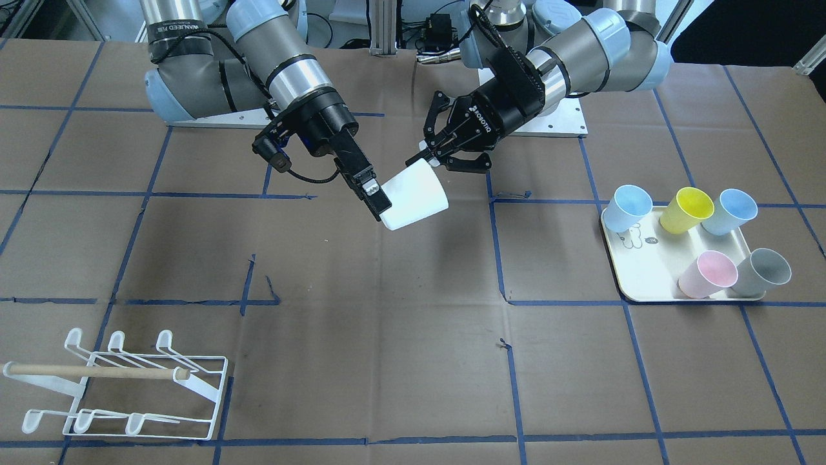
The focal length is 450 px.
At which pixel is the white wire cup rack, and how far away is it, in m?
(190, 407), 0.746 m
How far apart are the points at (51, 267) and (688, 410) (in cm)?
120.2
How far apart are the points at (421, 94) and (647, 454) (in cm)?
89.2
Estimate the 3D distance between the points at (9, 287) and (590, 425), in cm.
107.5
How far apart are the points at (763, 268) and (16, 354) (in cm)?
137.7
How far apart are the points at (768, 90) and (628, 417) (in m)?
1.017
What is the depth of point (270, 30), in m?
0.557
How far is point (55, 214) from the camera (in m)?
0.914
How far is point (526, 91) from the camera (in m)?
0.519
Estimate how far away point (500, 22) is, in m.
0.892
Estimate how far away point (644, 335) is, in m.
0.845
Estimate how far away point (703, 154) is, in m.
1.084
